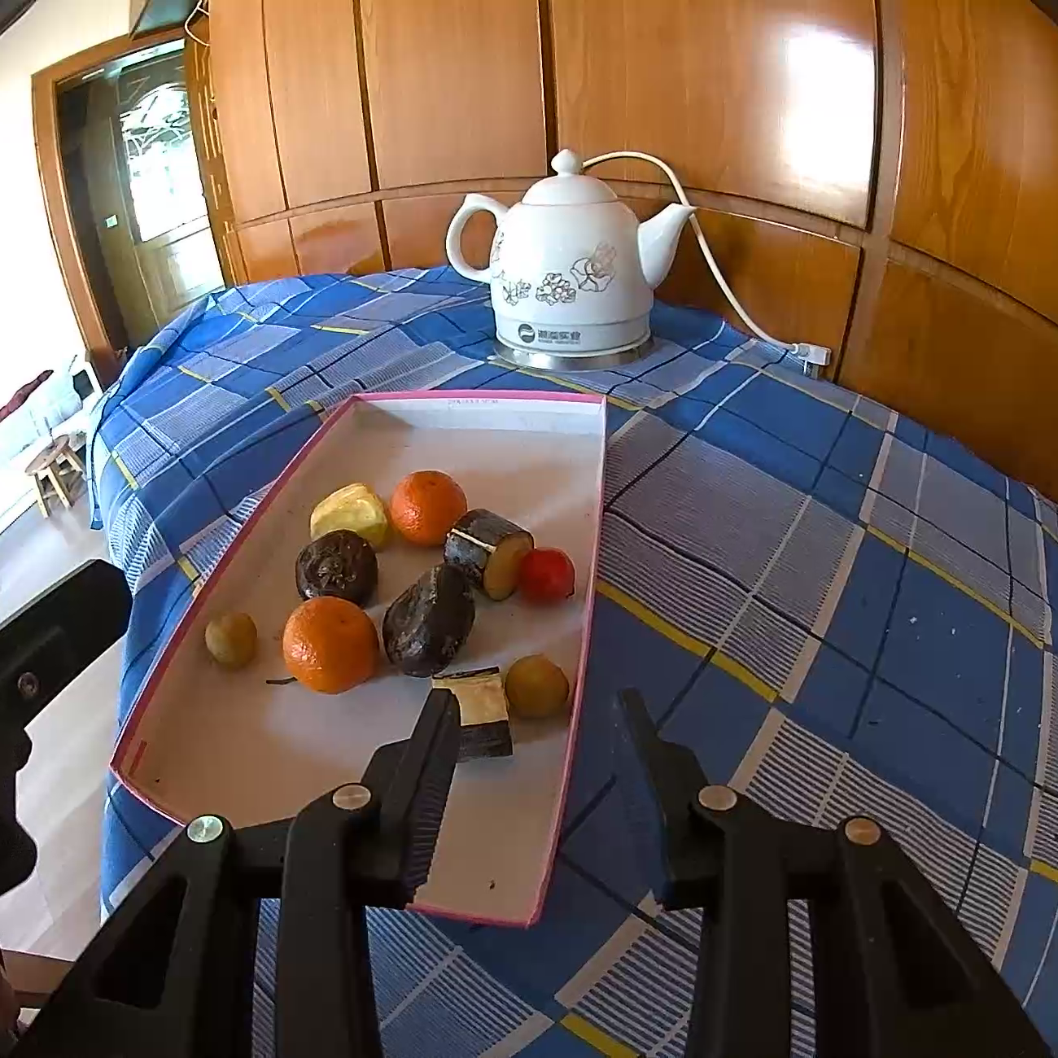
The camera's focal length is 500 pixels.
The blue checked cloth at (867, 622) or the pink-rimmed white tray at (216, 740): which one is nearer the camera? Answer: The pink-rimmed white tray
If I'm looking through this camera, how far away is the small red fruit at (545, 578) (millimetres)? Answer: Roughly 221 millimetres
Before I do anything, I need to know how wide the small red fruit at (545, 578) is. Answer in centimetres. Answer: Roughly 2.5 centimetres
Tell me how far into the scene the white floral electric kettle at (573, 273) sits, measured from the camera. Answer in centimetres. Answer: Roughly 35.0 centimetres
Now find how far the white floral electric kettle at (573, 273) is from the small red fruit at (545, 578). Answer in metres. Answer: Roughly 0.274 metres
